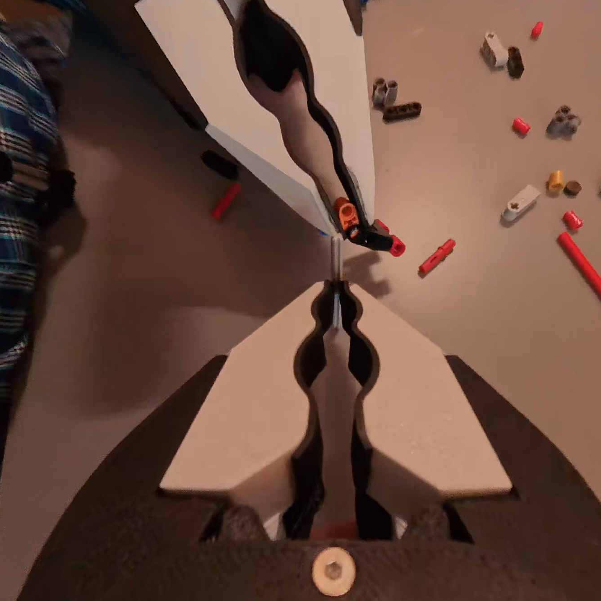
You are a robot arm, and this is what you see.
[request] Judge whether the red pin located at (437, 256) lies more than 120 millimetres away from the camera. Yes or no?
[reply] yes
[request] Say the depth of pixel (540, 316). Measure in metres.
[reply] 0.165 metres
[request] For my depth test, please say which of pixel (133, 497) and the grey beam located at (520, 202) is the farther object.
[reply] the grey beam located at (520, 202)
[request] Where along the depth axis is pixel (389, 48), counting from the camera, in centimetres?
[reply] 24.6 centimetres
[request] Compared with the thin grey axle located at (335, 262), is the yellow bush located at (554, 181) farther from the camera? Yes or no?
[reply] yes
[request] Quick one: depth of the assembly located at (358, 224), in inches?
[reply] 6.0 inches
